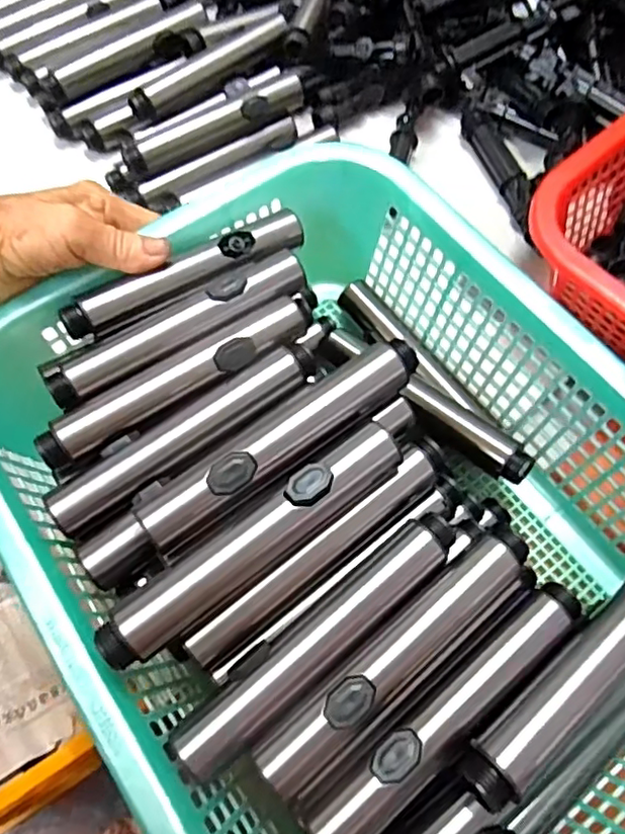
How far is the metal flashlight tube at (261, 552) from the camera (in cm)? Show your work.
Edge pixels: (102, 656), (394, 441)
True span ~ 15.8 cm
Span in the image = sqrt((394 - 102)**2 + (656 - 441)**2) = 363 px
Focal length ~ 610 px
Distance from the camera = focal length * true span / span in the image = 610 * 15.8 / 363 = 26.6 cm
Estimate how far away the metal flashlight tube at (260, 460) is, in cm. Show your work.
Edge pixels: (147, 533), (410, 349)
True span ~ 14.9 cm
Span in the image = sqrt((410 - 147)**2 + (533 - 349)**2) = 321 px
Distance from the camera = focal length * true span / span in the image = 610 * 14.9 / 321 = 28.3 cm
